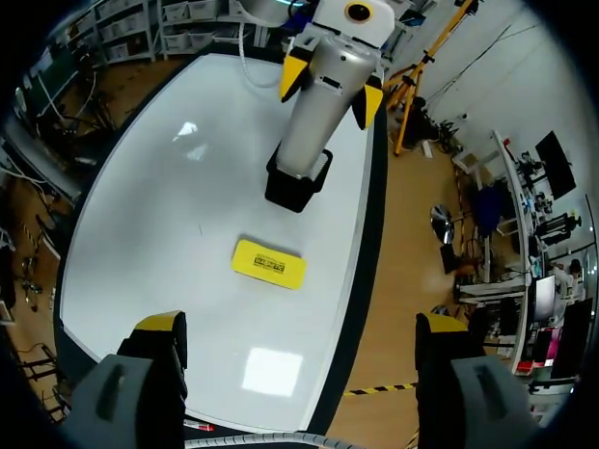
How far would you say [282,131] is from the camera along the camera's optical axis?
1.319ft

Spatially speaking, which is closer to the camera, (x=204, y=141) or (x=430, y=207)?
(x=204, y=141)

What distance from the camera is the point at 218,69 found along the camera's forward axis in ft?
1.40

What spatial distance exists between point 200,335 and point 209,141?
1.179 feet

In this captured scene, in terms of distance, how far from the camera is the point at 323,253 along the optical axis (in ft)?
1.14

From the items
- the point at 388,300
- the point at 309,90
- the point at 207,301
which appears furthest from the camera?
the point at 388,300

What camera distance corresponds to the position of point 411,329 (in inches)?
46.01

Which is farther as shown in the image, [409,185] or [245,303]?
[409,185]

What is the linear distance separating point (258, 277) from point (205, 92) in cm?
46.3

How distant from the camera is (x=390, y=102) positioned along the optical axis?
1432 millimetres

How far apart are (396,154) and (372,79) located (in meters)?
1.67

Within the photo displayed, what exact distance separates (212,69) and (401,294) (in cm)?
156.2

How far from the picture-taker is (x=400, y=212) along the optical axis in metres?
1.41

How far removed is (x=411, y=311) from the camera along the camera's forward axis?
1.21 m

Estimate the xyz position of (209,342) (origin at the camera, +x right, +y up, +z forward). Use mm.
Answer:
(-143, -187, 261)

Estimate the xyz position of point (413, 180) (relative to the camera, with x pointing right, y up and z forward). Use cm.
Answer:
(98.7, 38.6, 154.4)

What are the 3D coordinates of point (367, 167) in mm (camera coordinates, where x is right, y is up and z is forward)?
(154, 130, 428)

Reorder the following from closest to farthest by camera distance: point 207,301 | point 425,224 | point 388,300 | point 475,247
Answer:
1. point 207,301
2. point 388,300
3. point 425,224
4. point 475,247

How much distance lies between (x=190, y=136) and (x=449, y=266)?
1.90 metres

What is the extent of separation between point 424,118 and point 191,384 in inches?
90.50

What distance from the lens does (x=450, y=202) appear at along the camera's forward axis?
63.62 inches

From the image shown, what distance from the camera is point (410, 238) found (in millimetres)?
1366

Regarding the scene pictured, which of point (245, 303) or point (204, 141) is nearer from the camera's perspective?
point (245, 303)
